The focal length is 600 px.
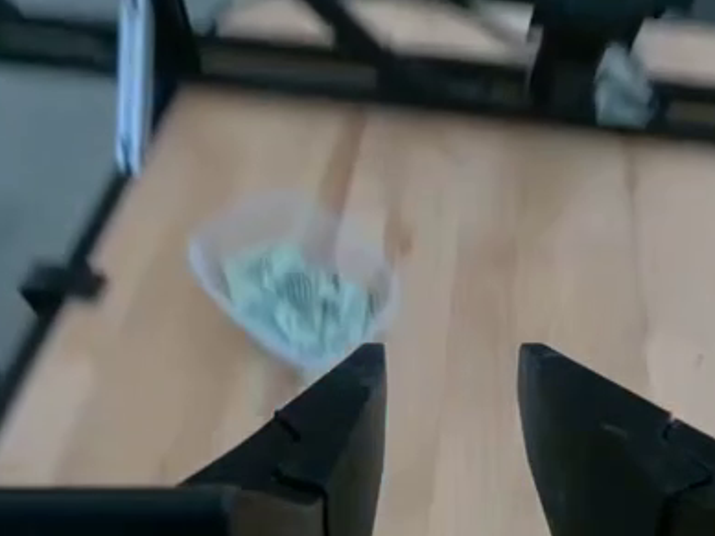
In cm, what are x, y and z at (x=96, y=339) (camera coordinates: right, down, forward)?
(-17.9, 5.0, 42.1)

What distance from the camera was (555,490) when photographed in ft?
0.28

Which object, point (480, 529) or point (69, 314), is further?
point (69, 314)

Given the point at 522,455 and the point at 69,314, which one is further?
the point at 69,314

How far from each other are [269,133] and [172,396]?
249 mm

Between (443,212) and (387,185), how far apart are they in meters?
0.05

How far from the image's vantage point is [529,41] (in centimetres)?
58.7

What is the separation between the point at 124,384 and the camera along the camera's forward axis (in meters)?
0.40

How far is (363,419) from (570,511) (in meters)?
0.03

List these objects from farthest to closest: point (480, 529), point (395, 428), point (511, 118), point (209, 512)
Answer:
point (511, 118)
point (395, 428)
point (480, 529)
point (209, 512)

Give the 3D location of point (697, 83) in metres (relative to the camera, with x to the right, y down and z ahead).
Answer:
(0.315, -0.171, 0.532)

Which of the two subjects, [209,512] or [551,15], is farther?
[551,15]

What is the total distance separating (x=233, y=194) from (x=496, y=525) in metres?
0.32

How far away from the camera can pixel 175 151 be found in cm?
52.2

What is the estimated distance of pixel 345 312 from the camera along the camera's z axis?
0.40 metres

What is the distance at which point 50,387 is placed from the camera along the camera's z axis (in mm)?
402

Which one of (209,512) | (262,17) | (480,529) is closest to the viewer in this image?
(209,512)

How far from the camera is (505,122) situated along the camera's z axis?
1.760 feet

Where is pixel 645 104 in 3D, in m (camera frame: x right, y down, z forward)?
(0.257, -0.146, 0.514)

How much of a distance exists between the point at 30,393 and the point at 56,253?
116mm

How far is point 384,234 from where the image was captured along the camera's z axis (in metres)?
0.47

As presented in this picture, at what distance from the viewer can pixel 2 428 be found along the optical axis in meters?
0.39

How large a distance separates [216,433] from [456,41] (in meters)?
0.43
